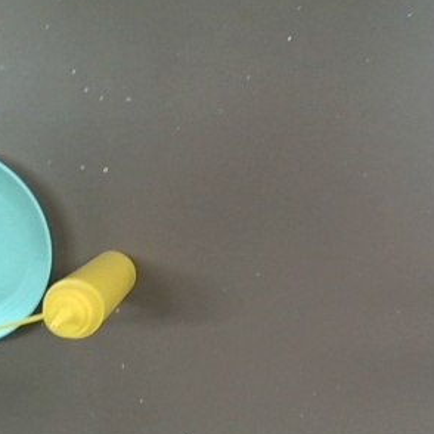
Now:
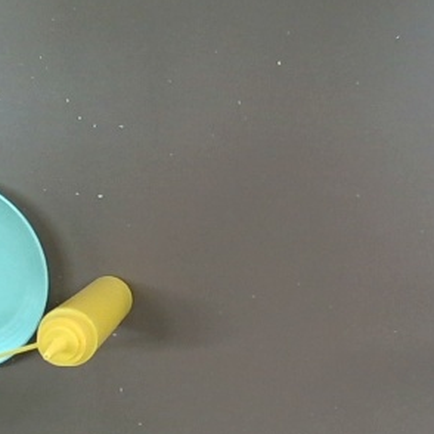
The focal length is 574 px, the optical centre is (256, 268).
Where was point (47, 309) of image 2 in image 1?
[52, 281]
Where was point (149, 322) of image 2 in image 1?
[153, 298]
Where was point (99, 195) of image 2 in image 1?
[105, 169]
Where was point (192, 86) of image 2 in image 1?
[201, 59]
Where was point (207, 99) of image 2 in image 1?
[216, 73]
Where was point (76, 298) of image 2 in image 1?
[80, 271]
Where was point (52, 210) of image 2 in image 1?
[56, 183]
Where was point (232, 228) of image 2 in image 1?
[238, 204]
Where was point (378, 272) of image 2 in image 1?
[384, 252]
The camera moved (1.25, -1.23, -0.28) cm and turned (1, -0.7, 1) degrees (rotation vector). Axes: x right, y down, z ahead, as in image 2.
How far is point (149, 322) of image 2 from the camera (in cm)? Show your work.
In image 1: (153, 298)
Lens distortion: small
Corrected for the turn = (153, 298) rotated by (-1, 0.7, -1) degrees = (161, 310)
Disparity in x = 161 − 149 = 12 px
Pixels from centre = 161 − 256 = -95 px
Depth = (focal length × move right − pixels from centre × move ahead) / disparity = (574 × 1.25 − (-95) × (-0.28)) / 12 = (717.5 − 26.6) / 12 = 690.9 / 12 = 57.6 cm
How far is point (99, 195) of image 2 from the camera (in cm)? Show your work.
In image 1: (105, 169)
Lens distortion: small
Corrected for the turn = (105, 169) rotated by (-1, 0.7, -1) degrees = (111, 182)
Disparity in y = 182 − 195 = -13 px
Pixels from centre = 182 − 268 = -86 px
Depth = (focal length × move down − pixels from centre × move ahead) / disparity = (574 × (-1.23) − (-86) × (-0.28)) / (-13) = (-706.02 − 24.08) / (-13) = -730.1 / (-13) = 56.2 cm
